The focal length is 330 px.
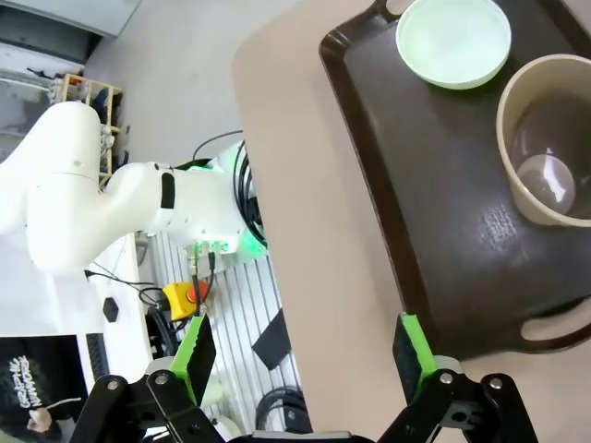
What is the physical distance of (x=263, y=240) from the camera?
1.942 feet

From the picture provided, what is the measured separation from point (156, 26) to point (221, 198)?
109.08 inches

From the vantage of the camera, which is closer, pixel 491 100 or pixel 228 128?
pixel 491 100

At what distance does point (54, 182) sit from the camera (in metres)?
0.36

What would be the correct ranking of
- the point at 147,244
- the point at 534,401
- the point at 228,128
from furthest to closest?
the point at 228,128 → the point at 147,244 → the point at 534,401

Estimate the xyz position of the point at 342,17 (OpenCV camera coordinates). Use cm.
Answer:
(6.0, -28.8, 38.4)

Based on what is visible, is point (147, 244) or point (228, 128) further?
point (228, 128)

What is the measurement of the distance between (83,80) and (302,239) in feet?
10.11

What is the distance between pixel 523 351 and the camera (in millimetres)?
227

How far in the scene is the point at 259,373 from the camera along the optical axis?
0.61 m

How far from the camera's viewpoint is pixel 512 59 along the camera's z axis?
260 mm

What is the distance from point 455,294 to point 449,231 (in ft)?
0.20

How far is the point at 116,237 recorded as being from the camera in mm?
449

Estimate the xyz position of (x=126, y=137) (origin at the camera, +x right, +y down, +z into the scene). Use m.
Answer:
(-1.400, -0.778, 2.440)

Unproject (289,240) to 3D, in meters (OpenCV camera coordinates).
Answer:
(-0.010, 0.010, 0.411)

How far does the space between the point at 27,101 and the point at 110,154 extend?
1076 millimetres

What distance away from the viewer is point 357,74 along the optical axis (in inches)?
14.35

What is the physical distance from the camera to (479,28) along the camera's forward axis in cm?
25.5

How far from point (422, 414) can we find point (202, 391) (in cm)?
8.3

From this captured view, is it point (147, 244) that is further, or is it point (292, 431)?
point (147, 244)

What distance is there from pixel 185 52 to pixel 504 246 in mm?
2435

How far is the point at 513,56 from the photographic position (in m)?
0.26

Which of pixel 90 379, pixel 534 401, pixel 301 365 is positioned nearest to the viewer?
pixel 534 401
